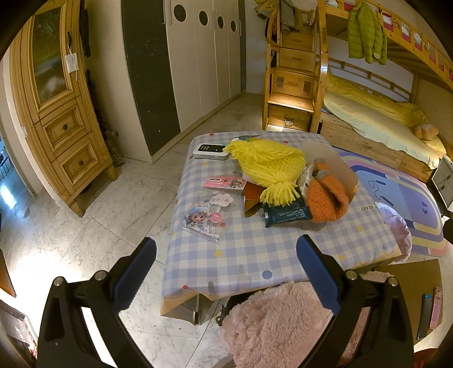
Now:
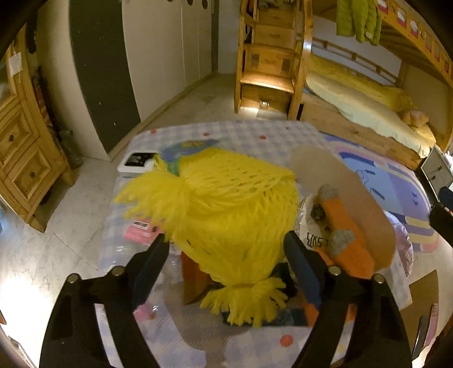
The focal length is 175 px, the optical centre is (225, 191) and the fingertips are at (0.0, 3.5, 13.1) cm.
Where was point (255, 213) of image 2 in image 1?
[283, 164]
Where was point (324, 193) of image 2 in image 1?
[317, 160]
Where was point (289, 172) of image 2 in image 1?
[299, 151]
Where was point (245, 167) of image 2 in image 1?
[278, 146]
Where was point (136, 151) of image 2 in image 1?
[204, 144]
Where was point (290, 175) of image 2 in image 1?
[300, 152]
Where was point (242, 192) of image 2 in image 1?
[276, 152]
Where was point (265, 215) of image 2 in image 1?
[287, 163]
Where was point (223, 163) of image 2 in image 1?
[268, 142]
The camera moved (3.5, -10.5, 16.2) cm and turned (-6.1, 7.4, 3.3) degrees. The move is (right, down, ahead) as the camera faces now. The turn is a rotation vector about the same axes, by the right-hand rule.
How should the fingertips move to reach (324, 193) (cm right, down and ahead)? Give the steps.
Same point in image 1: (317, 160)
Lens distortion: too large to triangulate
Estimated depth ≈ 16.1 cm
Right of the camera ≈ 10.3 cm
Down from the camera ≈ 0.2 cm
Offset = (right, down, depth) − fingertips = (10.3, 0.2, 16.1) − (0.0, 3.5, 13.1) = (10.3, -3.3, 3.0) cm
Between the fingers? no
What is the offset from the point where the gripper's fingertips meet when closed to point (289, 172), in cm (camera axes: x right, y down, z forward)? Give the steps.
Same point in image 1: (299, 151)
Lens distortion: too large to triangulate
Estimated depth ≈ 17.5 cm
Right of the camera ≈ 6.7 cm
Down from the camera ≈ -2.0 cm
Offset = (right, down, depth) − fingertips = (6.7, -2.0, 17.5) − (0.0, 3.5, 13.1) = (6.7, -5.5, 4.4) cm
Between the fingers? no
